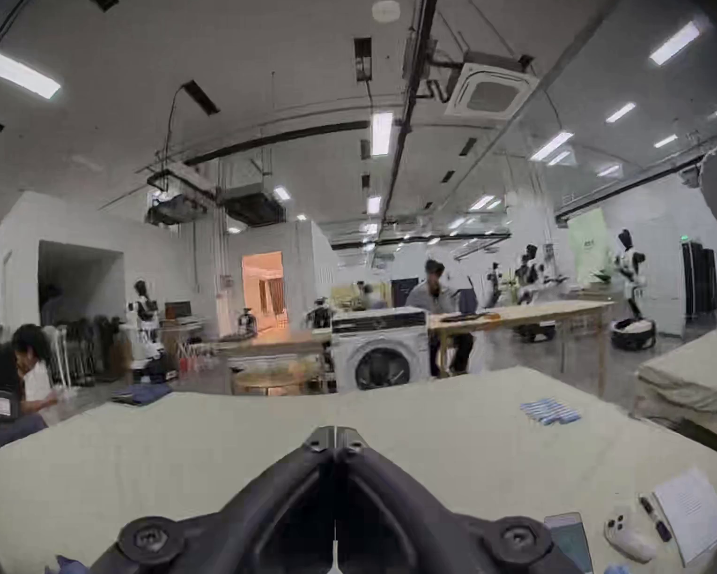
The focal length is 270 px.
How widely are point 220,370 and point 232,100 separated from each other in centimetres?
536.9

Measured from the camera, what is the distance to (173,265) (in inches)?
203.63

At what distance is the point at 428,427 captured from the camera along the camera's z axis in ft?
2.27

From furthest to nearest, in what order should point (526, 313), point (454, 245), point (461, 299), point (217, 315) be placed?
point (454, 245)
point (217, 315)
point (461, 299)
point (526, 313)

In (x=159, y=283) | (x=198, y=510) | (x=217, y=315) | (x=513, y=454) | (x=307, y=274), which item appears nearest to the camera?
(x=198, y=510)

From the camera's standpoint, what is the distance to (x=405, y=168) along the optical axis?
8.60 metres

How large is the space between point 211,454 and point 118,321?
4445 mm

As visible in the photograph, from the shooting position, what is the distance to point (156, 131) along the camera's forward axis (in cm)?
427.8

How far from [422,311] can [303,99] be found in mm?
5469

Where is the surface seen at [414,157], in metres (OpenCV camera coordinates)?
(1.841, -4.178, 7.914)

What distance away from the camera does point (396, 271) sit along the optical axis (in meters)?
8.80

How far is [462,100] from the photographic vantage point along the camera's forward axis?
2.73 meters

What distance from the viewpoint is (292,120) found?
5.36 meters

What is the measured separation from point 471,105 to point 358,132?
4.18 m

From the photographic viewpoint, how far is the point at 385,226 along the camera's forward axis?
9.12m

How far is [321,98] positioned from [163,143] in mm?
3988

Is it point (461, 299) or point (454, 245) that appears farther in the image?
point (454, 245)

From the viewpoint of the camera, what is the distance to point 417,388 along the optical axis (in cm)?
103.1

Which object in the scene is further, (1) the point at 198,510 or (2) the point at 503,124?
(2) the point at 503,124

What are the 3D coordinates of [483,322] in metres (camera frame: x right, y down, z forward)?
(0.805, 0.214, 1.593)

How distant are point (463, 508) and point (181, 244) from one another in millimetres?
7066

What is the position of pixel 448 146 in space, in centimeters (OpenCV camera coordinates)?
(283.3, -434.3, 729.6)

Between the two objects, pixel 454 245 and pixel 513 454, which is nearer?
pixel 513 454
